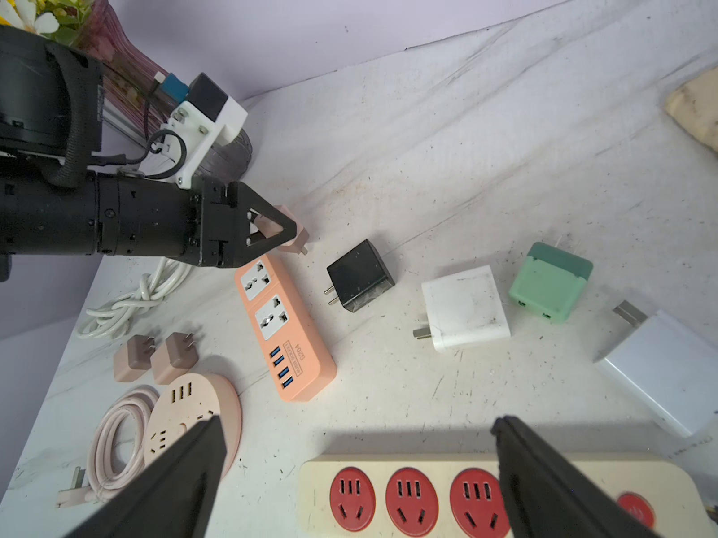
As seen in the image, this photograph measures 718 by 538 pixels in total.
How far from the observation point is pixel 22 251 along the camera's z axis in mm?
188

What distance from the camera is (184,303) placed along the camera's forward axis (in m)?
0.418

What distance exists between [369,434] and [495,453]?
0.100 metres

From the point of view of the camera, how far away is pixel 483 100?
13.13 inches

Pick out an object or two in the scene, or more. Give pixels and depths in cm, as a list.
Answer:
- orange socket strip (284, 327): 30.3 cm
- pink plug (300, 241): 35.5 cm

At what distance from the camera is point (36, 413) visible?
520 mm

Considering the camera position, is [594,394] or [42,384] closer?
[594,394]

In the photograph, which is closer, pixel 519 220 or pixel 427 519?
pixel 427 519

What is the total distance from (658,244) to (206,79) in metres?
0.389

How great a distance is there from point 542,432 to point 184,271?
443mm

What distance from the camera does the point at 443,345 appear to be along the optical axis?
0.240 meters

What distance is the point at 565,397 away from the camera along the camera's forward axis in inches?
8.87

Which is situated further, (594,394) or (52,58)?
(594,394)

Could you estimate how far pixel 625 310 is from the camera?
22.6 centimetres

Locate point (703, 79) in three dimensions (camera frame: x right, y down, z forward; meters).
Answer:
(0.278, -0.143, 0.245)

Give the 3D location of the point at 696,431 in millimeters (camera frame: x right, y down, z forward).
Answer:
(192, 86, 177)

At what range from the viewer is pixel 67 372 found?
1.563ft

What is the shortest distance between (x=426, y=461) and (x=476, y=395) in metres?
0.063
